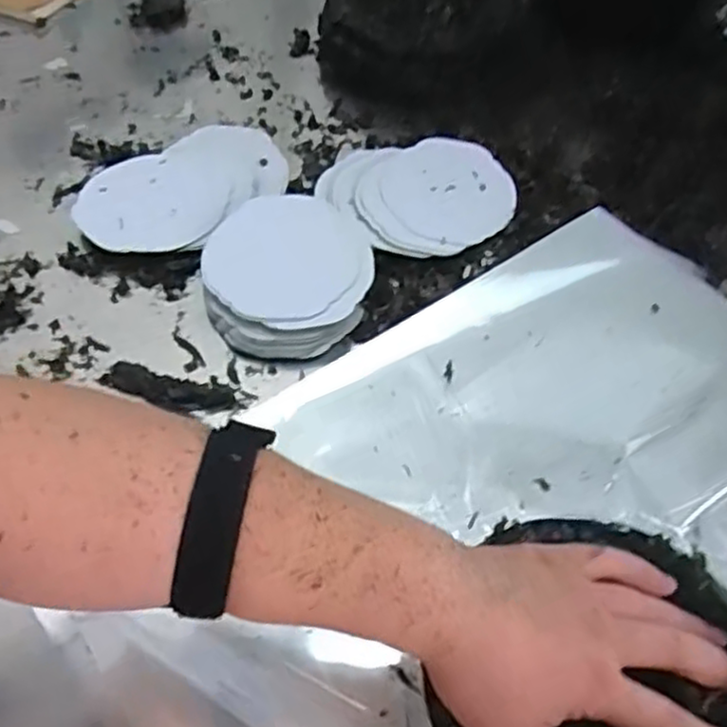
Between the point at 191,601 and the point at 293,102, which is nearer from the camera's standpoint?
the point at 191,601

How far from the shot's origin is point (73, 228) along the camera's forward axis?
64.2 cm

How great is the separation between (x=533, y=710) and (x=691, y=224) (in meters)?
0.51

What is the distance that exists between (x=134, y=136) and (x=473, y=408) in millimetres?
444

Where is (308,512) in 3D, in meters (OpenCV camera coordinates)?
(-0.022, 0.059, 0.294)

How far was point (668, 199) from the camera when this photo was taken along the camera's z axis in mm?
699

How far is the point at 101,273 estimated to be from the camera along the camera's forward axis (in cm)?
63.0

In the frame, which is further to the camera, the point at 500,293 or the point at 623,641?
the point at 500,293

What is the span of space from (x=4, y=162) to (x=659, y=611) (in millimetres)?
668

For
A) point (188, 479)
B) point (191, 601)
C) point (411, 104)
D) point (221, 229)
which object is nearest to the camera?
point (188, 479)

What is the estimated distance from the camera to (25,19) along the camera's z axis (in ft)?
2.79

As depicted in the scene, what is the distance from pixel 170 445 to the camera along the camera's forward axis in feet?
0.93

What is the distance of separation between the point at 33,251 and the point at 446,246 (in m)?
0.36

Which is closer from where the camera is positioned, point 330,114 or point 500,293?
point 500,293

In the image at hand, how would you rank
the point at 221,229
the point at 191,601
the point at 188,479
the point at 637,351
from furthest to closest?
1. the point at 221,229
2. the point at 637,351
3. the point at 191,601
4. the point at 188,479

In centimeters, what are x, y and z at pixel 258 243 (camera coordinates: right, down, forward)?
(-9.0, -10.3, 63.2)

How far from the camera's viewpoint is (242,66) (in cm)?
80.1

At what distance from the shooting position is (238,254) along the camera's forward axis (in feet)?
2.07

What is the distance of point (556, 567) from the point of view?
14.80 inches

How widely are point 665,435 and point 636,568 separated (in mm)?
104

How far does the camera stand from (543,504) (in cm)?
42.2

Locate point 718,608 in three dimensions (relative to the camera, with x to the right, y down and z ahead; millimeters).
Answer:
(191, 132, 393)

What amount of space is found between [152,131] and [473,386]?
425 millimetres
